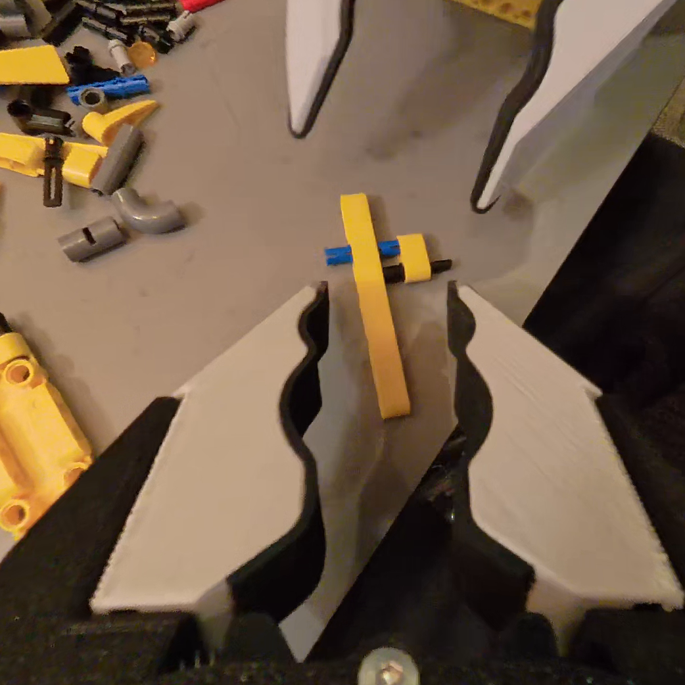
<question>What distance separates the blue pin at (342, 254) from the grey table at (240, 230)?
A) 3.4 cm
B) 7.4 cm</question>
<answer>A)</answer>
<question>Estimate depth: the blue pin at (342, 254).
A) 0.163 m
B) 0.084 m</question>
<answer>A)</answer>
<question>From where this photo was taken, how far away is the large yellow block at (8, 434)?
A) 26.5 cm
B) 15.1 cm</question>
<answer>B)</answer>
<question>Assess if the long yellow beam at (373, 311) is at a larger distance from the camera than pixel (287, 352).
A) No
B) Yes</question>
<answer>B)</answer>
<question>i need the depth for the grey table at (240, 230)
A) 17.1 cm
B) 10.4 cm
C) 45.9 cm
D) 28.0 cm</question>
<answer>A)</answer>
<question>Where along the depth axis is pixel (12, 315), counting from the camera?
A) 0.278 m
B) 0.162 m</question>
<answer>B)</answer>
